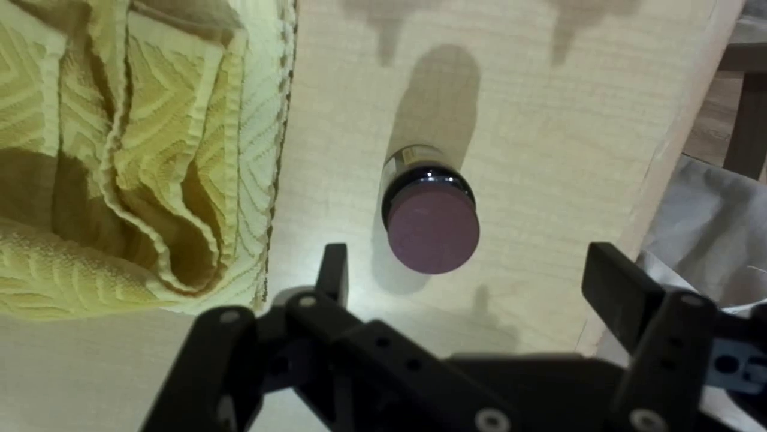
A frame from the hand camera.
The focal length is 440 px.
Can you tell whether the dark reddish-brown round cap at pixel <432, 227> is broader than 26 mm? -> Yep.
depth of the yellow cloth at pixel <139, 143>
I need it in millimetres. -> 226 mm.
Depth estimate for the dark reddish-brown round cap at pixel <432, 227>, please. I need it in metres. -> 0.185 m.
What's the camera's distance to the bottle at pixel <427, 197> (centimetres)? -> 18.2 cm.
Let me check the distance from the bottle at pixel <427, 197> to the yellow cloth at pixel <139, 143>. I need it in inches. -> 6.0 in.
